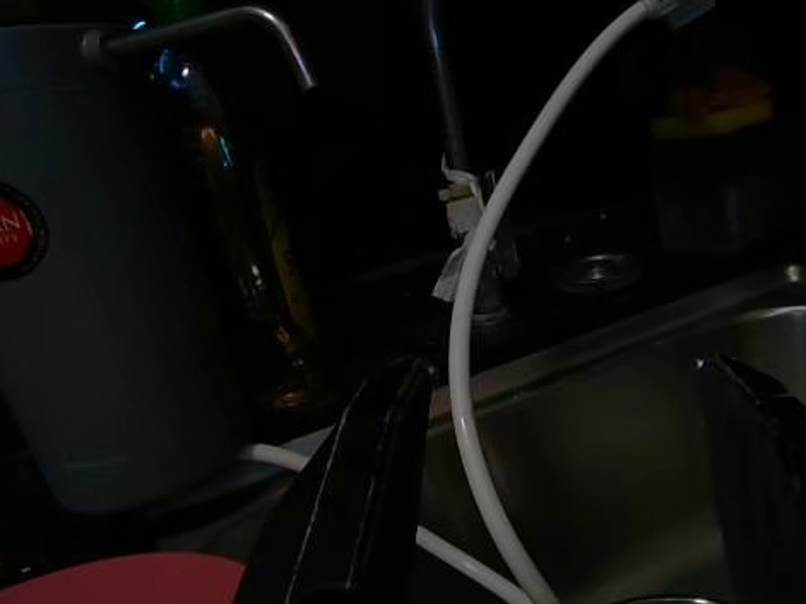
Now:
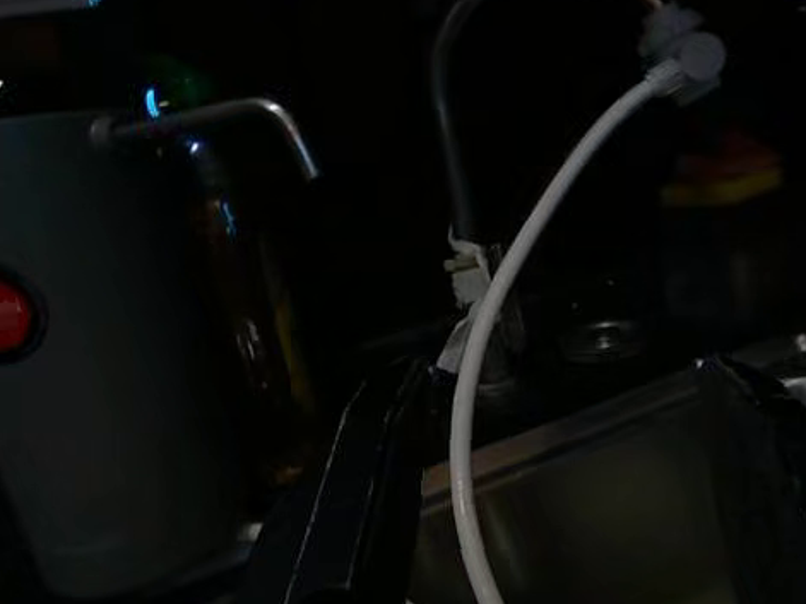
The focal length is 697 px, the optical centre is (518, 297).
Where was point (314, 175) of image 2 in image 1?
[309, 85]
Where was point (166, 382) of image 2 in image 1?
[167, 303]
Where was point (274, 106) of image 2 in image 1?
[268, 14]
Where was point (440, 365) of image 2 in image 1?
[436, 294]
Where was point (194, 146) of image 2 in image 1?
[185, 71]
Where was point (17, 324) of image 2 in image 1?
[16, 241]
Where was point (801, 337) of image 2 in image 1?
[791, 268]
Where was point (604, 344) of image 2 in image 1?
[598, 275]
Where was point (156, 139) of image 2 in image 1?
[148, 59]
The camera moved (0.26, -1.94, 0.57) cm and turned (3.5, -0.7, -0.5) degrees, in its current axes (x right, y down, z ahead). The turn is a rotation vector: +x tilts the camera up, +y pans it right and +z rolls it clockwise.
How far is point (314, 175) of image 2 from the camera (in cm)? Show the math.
Same point in image 1: (309, 85)
Lens distortion: small
With the camera's turn undone = (309, 85) rotated by (-3.5, 0.7, 0.5) degrees = (323, 130)
Shift in y = 130 - 175 = -45 px
Pixels from centre = 130 - 297 = -167 px
Depth = (focal length * move down - pixels from centre * move ahead) / shift = (697 * (-1.94) - (-167) * 0.57) / (-45) = (-1352.18 - (-95.19)) / (-45) = -1256.99 / (-45) = 27.9 cm
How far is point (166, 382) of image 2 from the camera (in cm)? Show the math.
Same point in image 1: (167, 303)
Lens distortion: small
With the camera's turn undone = (167, 303) rotated by (-3.5, 0.7, 0.5) degrees = (177, 342)
Shift in y = 342 - 382 = -40 px
Pixels from centre = 342 - 297 = 45 px
Depth = (focal length * move down - pixels from centre * move ahead) / shift = (697 * (-1.94) - 45 * 0.57) / (-40) = (-1352.18 - 25.65) / (-40) = -1377.83 / (-40) = 34.4 cm
